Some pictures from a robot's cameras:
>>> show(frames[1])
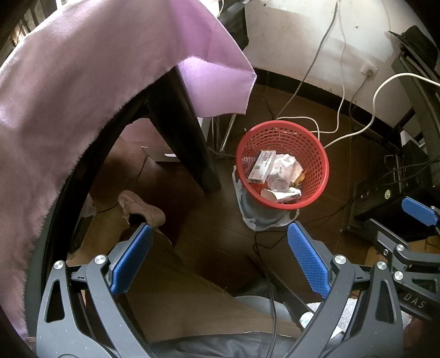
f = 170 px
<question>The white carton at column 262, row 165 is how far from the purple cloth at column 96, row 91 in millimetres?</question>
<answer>Approx. 359 millimetres</answer>
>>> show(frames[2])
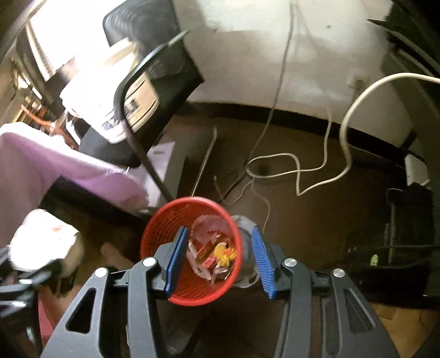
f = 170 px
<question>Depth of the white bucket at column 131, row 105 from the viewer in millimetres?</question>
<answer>Approx. 363 millimetres</answer>
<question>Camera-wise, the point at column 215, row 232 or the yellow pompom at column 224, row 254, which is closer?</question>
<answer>The yellow pompom at column 224, row 254</answer>
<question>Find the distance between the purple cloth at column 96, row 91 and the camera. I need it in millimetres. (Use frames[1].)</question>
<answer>Approx. 96 millimetres</answer>
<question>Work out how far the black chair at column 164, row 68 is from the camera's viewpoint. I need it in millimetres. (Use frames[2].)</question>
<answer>Approx. 534 millimetres</answer>
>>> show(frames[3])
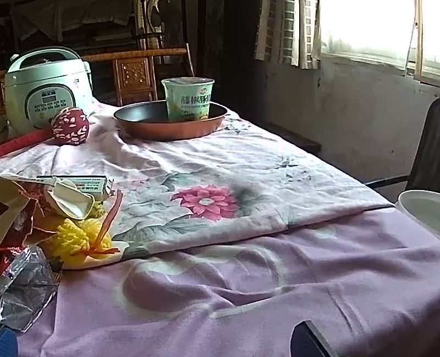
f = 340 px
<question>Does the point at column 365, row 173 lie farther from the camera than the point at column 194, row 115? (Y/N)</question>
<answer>Y</answer>
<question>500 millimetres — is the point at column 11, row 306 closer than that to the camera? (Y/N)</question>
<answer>Y</answer>
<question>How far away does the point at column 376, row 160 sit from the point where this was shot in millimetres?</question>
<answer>Approx. 1312 millimetres</answer>
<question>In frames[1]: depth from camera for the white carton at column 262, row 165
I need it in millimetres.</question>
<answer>Approx. 391 millimetres</answer>
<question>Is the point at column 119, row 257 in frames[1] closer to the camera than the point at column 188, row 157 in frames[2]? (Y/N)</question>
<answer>Y</answer>
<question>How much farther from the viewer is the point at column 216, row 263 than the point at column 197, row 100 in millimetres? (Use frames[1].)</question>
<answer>Approx. 351 millimetres</answer>
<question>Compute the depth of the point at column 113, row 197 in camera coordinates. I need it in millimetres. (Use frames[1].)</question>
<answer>Approx. 800 millimetres</answer>
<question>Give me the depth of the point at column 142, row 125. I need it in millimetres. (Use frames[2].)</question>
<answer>Approx. 419 millimetres</answer>
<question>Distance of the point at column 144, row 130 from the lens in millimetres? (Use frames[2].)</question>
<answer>Approx. 417 millimetres</answer>
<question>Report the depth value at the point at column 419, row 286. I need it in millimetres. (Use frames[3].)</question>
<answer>Approx. 268 millimetres</answer>
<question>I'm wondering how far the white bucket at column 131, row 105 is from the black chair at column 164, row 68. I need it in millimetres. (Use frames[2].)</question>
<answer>Approx. 311 millimetres</answer>
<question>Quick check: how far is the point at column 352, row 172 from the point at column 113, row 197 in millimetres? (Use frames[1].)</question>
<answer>Approx. 1298 millimetres</answer>
